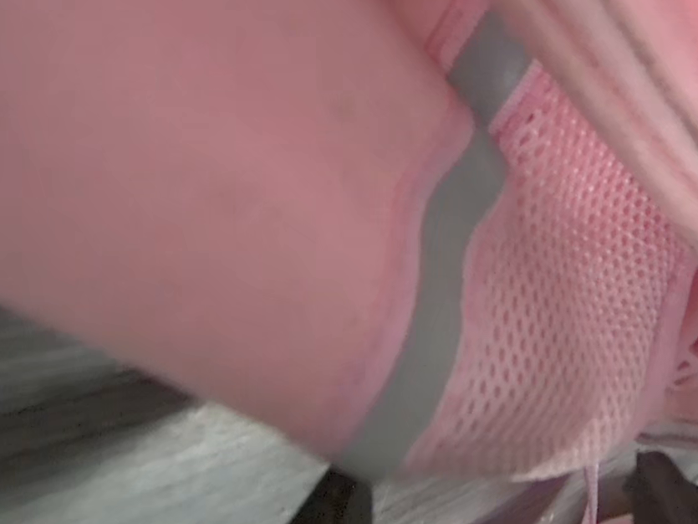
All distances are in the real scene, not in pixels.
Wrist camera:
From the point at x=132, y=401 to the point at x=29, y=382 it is 1.5 cm.
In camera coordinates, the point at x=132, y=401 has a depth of 10.8 cm.
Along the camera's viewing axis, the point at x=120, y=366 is 10.5 cm out.
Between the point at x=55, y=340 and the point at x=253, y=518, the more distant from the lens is the point at x=253, y=518.
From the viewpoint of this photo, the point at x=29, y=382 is 10.0 cm away.
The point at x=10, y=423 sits 10.1 cm from the camera.
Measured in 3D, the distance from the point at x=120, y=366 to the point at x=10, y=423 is 1.4 cm.
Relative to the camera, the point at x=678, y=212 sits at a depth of 8.2 cm.
